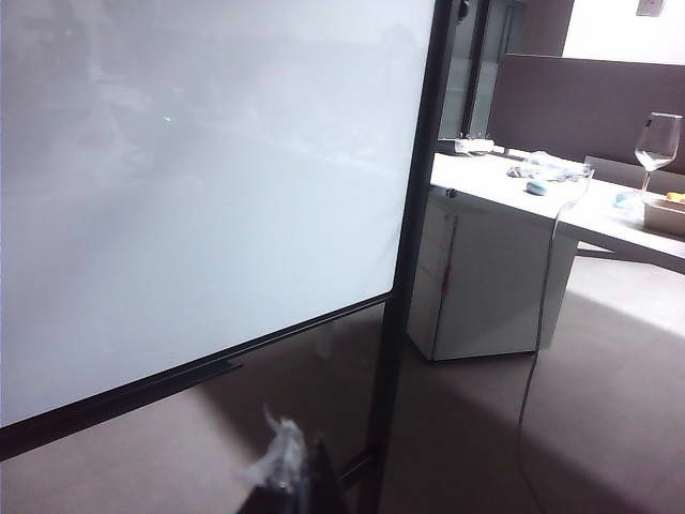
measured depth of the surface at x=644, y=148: 1.2 meters
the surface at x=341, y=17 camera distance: 0.5 meters
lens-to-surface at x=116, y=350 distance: 0.5 meters
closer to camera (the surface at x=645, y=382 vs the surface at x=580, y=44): the surface at x=645, y=382
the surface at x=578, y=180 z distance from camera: 1.5 meters
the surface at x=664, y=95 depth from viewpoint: 1.4 meters
